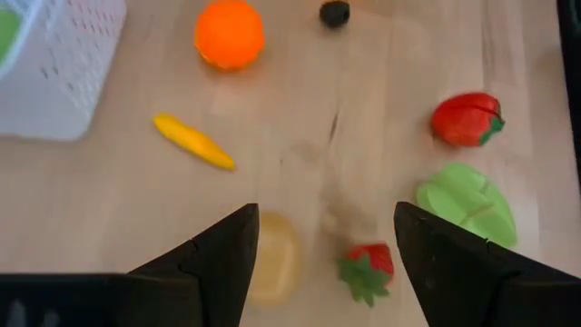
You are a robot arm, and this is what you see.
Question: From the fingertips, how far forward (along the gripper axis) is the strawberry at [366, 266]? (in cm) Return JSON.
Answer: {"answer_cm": 5.7}

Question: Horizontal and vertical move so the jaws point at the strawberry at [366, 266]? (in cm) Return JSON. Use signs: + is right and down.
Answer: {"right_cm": 3.6, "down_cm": 6.8}

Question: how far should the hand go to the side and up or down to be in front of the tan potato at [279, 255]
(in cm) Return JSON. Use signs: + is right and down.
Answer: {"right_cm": -1.8, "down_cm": 5.1}

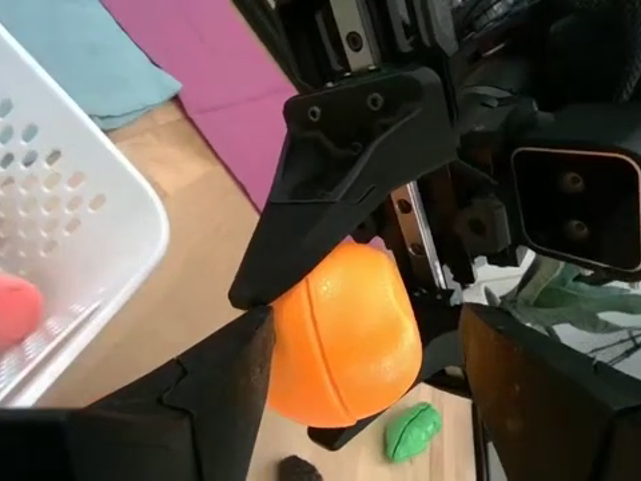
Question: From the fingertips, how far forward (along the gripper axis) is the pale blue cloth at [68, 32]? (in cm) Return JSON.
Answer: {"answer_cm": 22.8}

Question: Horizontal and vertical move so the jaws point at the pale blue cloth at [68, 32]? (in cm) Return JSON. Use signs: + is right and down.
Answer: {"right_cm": -18.2, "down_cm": -9.2}

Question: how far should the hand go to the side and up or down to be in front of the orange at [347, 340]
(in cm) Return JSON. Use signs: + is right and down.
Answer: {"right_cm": -0.2, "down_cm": 0.6}

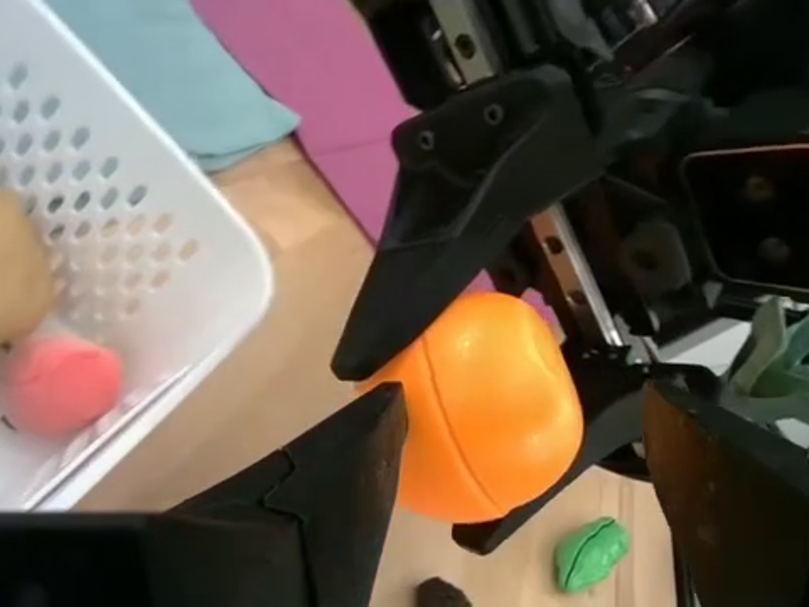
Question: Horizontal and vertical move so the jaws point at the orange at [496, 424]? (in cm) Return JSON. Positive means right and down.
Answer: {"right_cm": -0.2, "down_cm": 0.6}

